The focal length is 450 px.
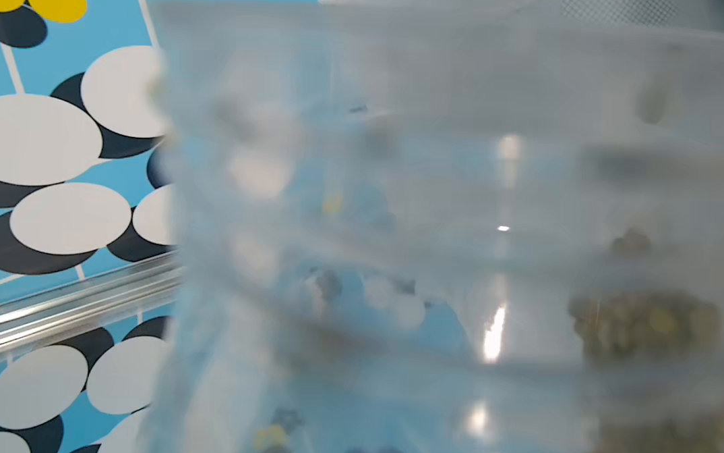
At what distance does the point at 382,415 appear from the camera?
13.3cm

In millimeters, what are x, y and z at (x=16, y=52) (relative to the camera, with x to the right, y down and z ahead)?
(-258, -127, 399)

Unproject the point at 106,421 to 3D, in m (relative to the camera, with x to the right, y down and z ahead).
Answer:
(-0.232, 0.170, 0.499)

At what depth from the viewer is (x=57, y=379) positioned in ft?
1.702

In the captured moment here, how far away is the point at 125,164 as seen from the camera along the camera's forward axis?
0.501 metres

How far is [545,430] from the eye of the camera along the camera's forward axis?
4.89 inches

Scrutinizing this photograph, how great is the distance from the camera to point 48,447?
19.16 inches

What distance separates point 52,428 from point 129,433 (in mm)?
65

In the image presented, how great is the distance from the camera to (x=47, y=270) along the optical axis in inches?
21.75

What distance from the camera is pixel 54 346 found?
537 mm

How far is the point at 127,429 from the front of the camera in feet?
1.628

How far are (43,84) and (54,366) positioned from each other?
0.858 feet

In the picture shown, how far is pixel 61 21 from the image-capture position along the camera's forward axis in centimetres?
39.3

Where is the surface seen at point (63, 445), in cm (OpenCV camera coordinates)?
(-26.1, 18.3, 48.9)
